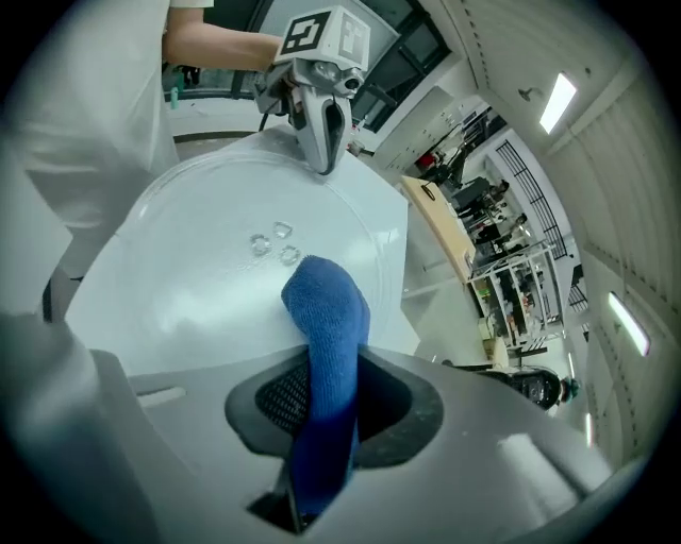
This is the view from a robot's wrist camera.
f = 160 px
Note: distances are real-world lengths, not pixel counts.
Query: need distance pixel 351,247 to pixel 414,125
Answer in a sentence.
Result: The direct distance between pixel 351,247 and pixel 414,125 works out to 3.2 m.
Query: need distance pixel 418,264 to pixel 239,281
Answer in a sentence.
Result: The direct distance between pixel 418,264 and pixel 239,281 works out to 2.5 m.
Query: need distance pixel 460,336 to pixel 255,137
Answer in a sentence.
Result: The direct distance between pixel 460,336 and pixel 255,137 works out to 3.2 m.
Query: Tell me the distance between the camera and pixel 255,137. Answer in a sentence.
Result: Along the camera's viewing axis, pixel 255,137 is 0.2 m out.
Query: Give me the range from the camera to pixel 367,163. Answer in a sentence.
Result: Seen from the camera, pixel 367,163 lies at a depth of 2.6 m.
